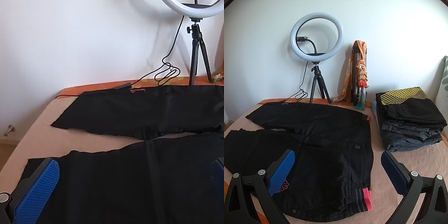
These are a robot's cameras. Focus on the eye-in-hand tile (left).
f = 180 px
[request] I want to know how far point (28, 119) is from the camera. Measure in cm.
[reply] 82.4
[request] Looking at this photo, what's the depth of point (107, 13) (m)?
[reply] 0.519
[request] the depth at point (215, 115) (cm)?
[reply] 35.6
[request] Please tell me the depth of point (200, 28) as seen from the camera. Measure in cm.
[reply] 49.2
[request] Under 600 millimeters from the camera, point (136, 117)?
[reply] Yes.
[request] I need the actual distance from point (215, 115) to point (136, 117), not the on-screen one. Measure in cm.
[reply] 18.0
